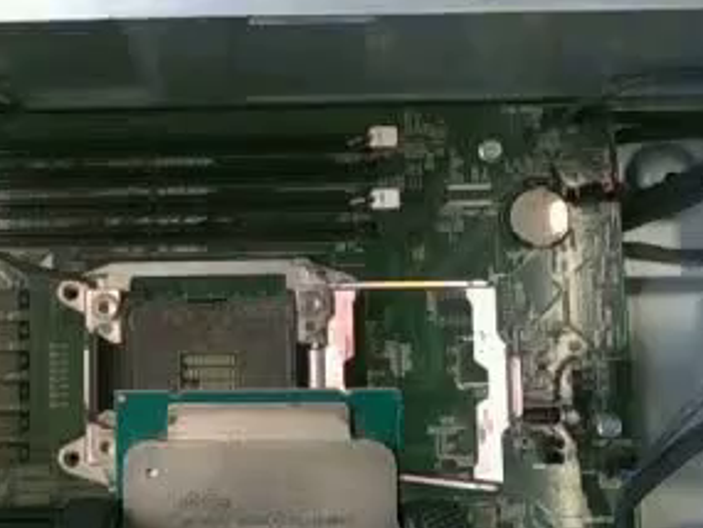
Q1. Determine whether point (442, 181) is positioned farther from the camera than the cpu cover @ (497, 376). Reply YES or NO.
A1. YES.

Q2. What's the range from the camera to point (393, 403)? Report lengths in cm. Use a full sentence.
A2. Point (393, 403) appears at a camera distance of 16.8 centimetres.

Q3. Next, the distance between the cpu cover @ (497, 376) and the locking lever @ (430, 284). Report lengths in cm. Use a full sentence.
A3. The vector from the cpu cover @ (497, 376) to the locking lever @ (430, 284) has a length of 5.6 centimetres.

